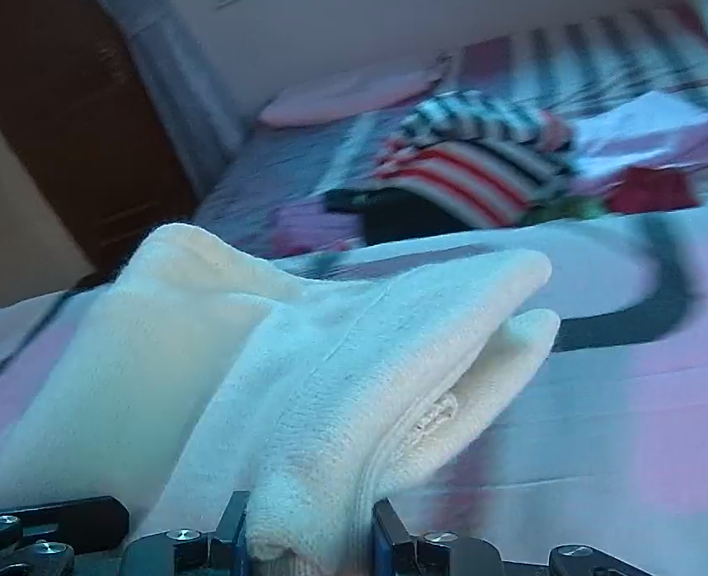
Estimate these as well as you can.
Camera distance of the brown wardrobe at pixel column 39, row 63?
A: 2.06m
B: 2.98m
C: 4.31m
A
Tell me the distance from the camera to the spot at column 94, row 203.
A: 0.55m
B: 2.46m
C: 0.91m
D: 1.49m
B
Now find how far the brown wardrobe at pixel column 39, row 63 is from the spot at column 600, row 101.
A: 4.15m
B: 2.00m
B
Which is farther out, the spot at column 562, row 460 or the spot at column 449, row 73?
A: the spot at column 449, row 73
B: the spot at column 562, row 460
A
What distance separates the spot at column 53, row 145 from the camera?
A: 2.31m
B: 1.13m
A
